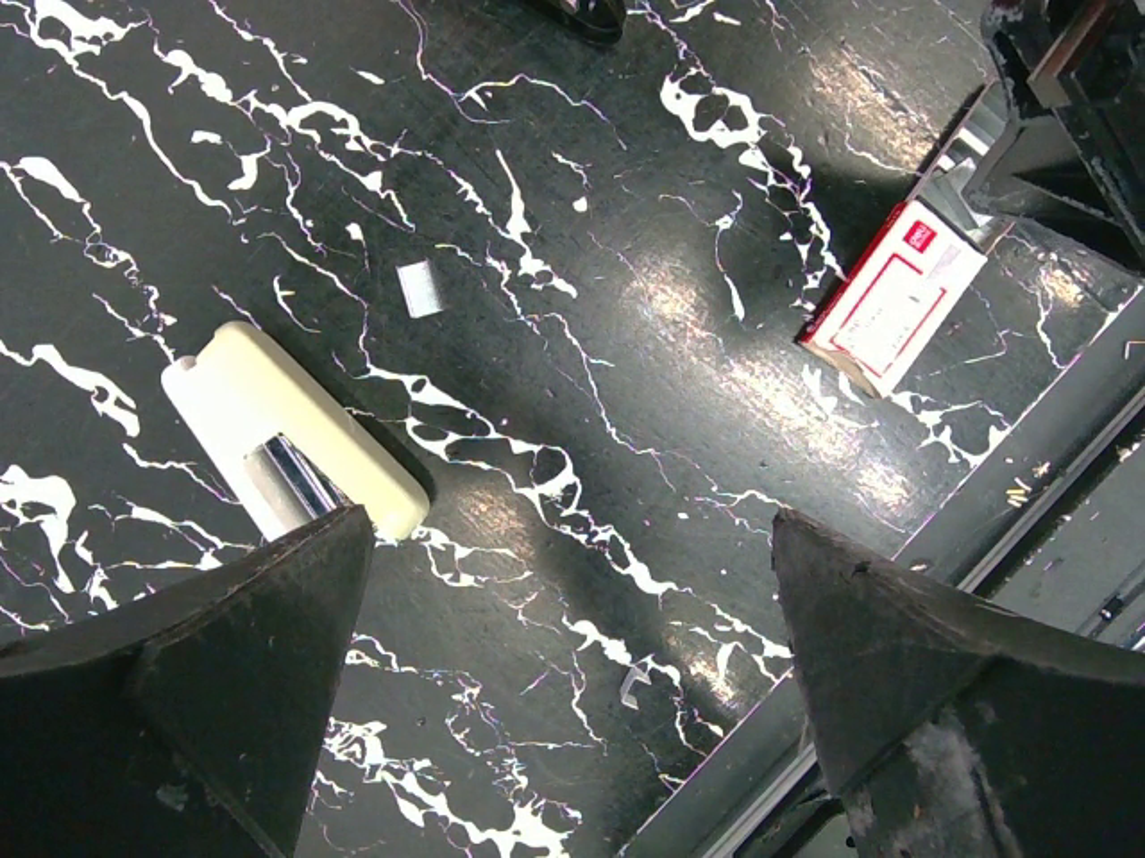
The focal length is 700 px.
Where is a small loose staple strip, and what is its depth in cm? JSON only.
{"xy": [419, 285], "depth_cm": 28.0}
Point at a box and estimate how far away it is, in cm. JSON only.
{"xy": [893, 297], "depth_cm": 27.2}
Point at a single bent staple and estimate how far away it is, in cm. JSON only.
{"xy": [637, 680], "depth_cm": 30.0}
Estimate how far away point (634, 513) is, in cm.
29.2
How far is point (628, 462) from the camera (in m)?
0.289
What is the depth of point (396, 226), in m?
0.277
